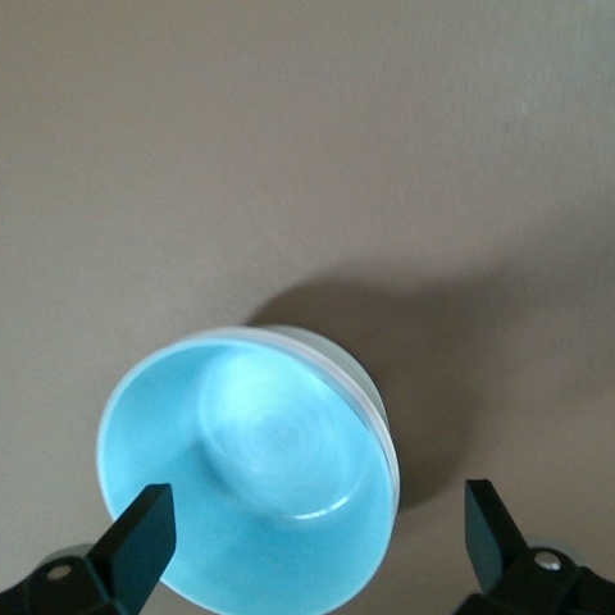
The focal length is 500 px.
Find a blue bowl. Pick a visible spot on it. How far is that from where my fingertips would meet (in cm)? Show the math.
Where the fingertips would meet: pixel (320, 490), depth: about 16.4 cm
Blue bowl: pixel (249, 501), depth: about 22.9 cm
Forward = object depth - fingertip depth = 22.9 - 16.4 = 6.5 cm
Right of the fingertips: about -3.7 cm
Down from the fingertips: about 2.9 cm
Total distance = sqrt(forward^2 + right^2 + down^2) = sqrt(6.5^2 + (-3.7)^2 + 2.9^2) = 8.0 cm
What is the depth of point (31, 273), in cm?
24.4
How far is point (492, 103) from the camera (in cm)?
18.7
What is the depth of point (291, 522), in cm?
22.6
